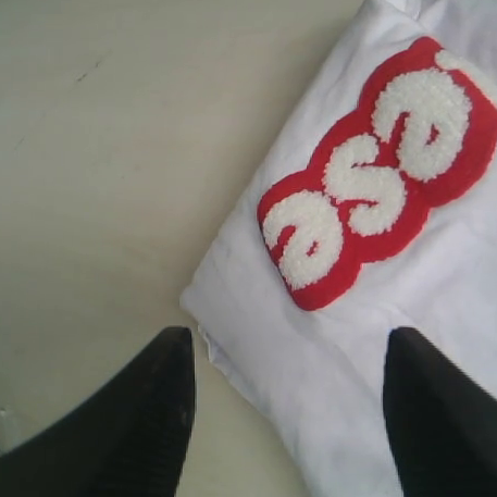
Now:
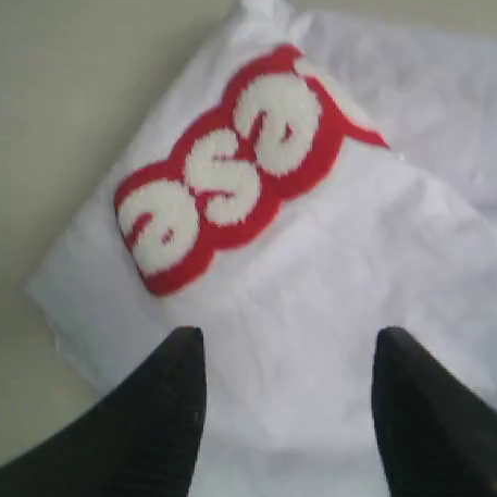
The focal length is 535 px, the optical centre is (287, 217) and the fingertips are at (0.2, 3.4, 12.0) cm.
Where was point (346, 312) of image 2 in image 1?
out of view
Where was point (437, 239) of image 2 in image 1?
out of view
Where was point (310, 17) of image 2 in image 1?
[444, 4]
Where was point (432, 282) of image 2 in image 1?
out of view
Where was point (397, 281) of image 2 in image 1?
out of view
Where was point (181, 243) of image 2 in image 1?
[326, 255]
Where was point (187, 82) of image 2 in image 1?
[321, 88]
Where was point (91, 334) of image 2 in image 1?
[244, 347]
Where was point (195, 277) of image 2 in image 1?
[342, 291]
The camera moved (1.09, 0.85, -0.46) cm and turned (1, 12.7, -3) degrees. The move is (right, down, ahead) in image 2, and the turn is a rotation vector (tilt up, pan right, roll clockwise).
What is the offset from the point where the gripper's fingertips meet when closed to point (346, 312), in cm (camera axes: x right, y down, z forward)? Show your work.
Match in image 1: out of view, so can't triangulate
Depth: about 21.5 cm
Right of the camera = (x - centre x) * depth / focal length = (346 - 287) * 21.5 / 535 = 2.4 cm
Down from the camera = (y - centre y) * depth / focal length = (312 - 217) * 21.5 / 535 = 3.8 cm
From the fingertips = (right, down, depth) - fingertips = (2.4, 3.8, 21.5) - (0.2, 3.4, 12.0) = (2.2, 0.4, 9.5) cm
Between the fingers? no
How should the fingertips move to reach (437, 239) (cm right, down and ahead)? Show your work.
Match in image 1: out of view, so can't triangulate
Depth: about 20.7 cm
Right of the camera = (x - centre x) * depth / focal length = (437 - 287) * 20.7 / 535 = 5.8 cm
Down from the camera = (y - centre y) * depth / focal length = (239 - 217) * 20.7 / 535 = 0.9 cm
From the fingertips = (right, down, depth) - fingertips = (5.8, 0.9, 20.7) - (0.2, 3.4, 12.0) = (5.6, -2.5, 8.7) cm
Between the fingers? no
